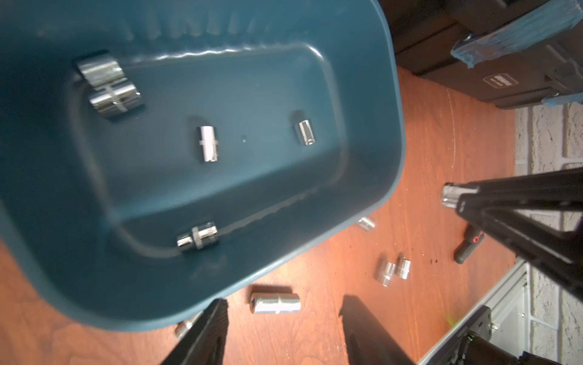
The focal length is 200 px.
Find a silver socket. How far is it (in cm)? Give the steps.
Pixel: (266, 303)
Edge pixels: (249, 303), (300, 303)
Span in the image = 300 - 249 = 51 px
Physical span ~ 5.0 cm
Depth = focal length * physical span / span in the image = 200 * 5.0 / 51 = 19.6 cm
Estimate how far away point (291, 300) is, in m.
0.199
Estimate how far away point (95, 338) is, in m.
0.147
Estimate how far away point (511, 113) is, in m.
0.422
